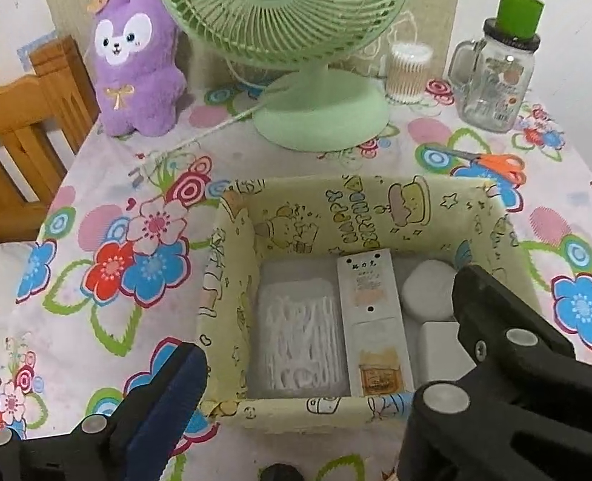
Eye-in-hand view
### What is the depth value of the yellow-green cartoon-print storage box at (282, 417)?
Estimated at 0.164 metres.

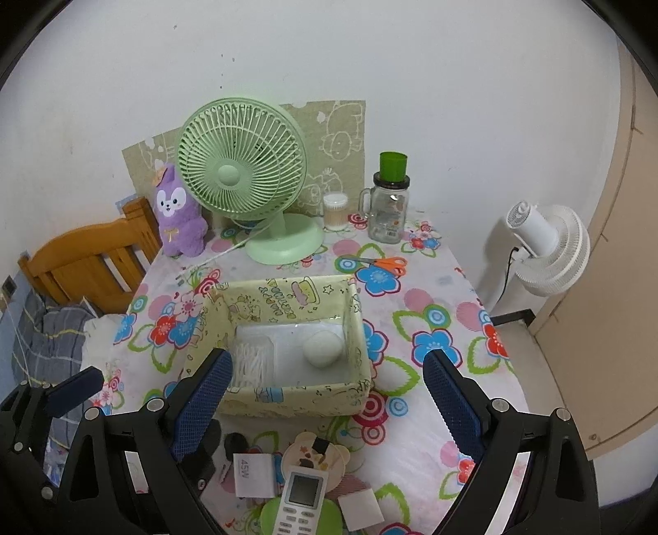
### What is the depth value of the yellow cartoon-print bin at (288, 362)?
Estimated at 0.336 metres.

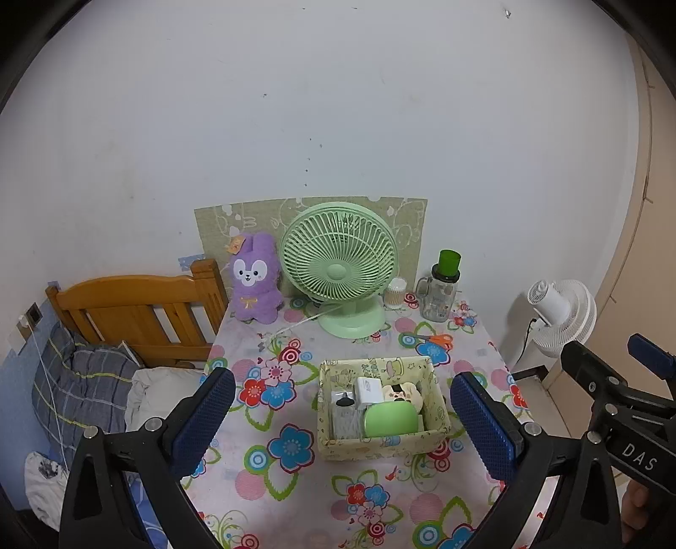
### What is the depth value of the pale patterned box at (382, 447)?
Estimated at 0.324 metres.

